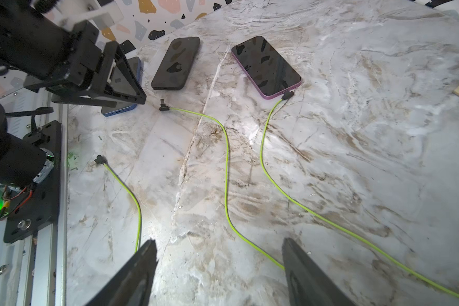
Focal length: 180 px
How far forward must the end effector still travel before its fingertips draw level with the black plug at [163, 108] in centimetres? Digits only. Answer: 24.6
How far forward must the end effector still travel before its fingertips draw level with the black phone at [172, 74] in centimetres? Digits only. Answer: 31.3
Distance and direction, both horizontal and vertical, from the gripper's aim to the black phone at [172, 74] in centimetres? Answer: 9.9 left, 5.4 up
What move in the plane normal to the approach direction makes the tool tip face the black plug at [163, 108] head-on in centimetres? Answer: 10.3 left, 0.7 up
